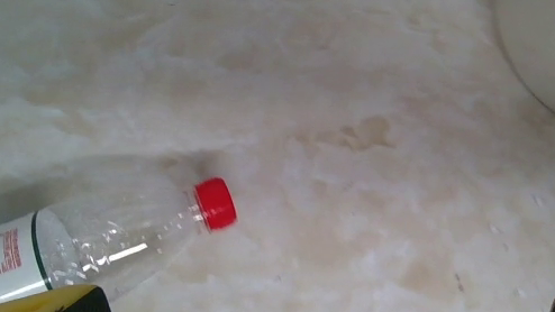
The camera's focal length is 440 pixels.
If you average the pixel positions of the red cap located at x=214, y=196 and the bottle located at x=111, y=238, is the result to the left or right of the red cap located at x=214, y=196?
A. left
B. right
A
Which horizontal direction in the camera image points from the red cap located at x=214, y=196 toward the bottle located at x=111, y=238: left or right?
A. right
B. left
B
